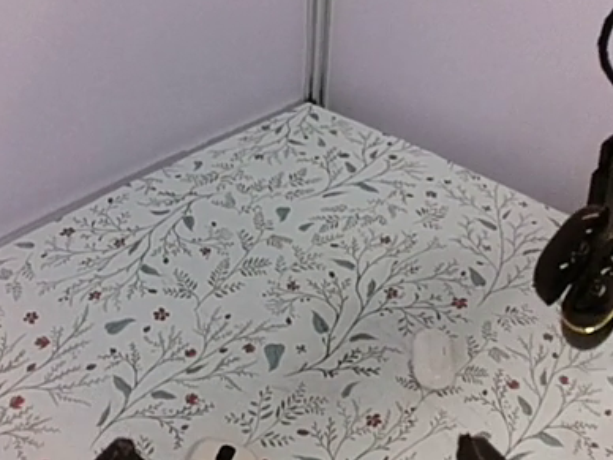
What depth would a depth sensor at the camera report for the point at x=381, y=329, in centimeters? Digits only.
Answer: 53.4
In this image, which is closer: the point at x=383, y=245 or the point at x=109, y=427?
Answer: point at x=109, y=427
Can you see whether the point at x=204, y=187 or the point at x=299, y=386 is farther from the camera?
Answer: point at x=204, y=187
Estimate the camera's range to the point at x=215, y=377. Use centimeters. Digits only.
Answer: 47.8
